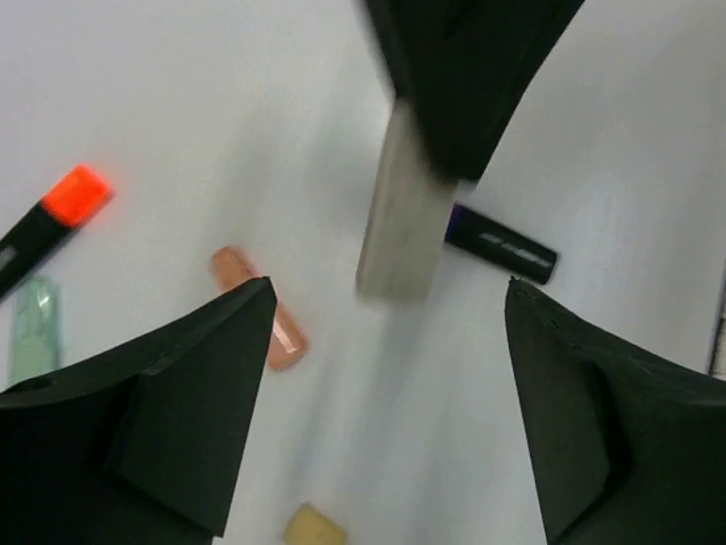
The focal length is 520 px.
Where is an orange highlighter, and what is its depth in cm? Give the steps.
Position in the image: (80, 194)
Endpoints: (20, 220), (50, 252)
Span in pixels = √((50 - 20)² + (252 - 220)²) = 44 px
True span ≈ 2.6 cm
Distance = focal length × true span / span in pixels = 520 × 2.6 / 44 = 30.7 cm
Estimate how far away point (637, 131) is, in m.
0.36
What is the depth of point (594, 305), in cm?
34.2
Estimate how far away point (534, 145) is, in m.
0.36
